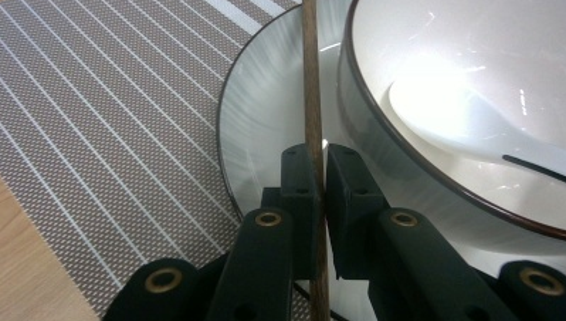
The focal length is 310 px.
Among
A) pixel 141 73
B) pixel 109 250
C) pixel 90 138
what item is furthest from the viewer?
pixel 141 73

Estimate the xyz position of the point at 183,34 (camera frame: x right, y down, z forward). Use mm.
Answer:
(-62, -79, 193)

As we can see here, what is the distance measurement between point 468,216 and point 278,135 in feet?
0.303

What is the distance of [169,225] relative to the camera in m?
0.137

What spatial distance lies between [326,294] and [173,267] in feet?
0.149

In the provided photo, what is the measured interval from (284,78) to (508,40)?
0.099 m

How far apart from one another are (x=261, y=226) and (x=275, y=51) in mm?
113

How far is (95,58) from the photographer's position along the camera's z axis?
0.597 feet

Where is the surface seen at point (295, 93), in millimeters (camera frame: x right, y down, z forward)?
(7, -35, 161)

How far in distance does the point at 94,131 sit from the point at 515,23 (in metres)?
0.197

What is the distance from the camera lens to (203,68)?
18.0 centimetres

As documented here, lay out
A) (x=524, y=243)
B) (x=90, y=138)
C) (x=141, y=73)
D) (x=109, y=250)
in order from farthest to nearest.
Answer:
(x=141, y=73)
(x=90, y=138)
(x=109, y=250)
(x=524, y=243)

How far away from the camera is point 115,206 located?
0.461ft

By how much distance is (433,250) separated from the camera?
0.061m

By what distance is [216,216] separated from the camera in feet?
0.457

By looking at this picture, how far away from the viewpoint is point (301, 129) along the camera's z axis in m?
0.153

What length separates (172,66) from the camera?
181mm

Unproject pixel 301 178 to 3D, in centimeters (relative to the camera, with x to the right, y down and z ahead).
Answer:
(0.5, 0.5, 8.6)

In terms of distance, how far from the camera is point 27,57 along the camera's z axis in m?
0.181

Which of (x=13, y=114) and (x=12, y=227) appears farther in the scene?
(x=13, y=114)

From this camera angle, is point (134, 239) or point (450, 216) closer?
point (450, 216)

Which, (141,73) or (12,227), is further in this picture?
(141,73)

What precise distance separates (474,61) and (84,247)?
0.183 m
